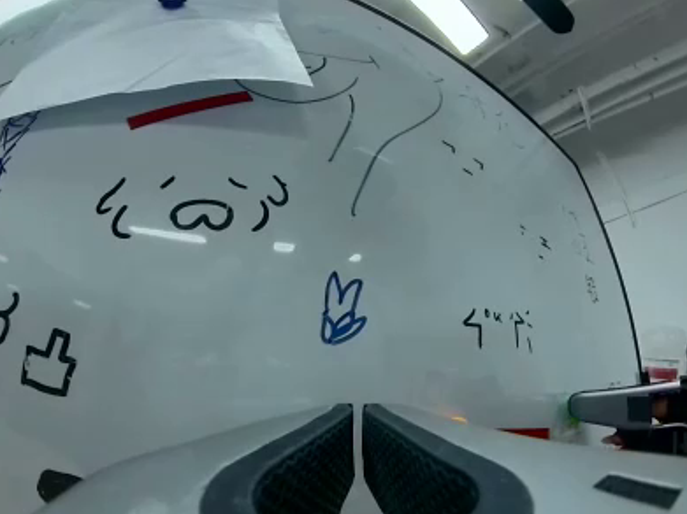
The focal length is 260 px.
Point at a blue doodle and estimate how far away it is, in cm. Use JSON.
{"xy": [341, 309], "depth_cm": 13.2}
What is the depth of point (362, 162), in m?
0.176
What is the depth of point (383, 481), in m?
0.089
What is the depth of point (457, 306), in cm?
16.9
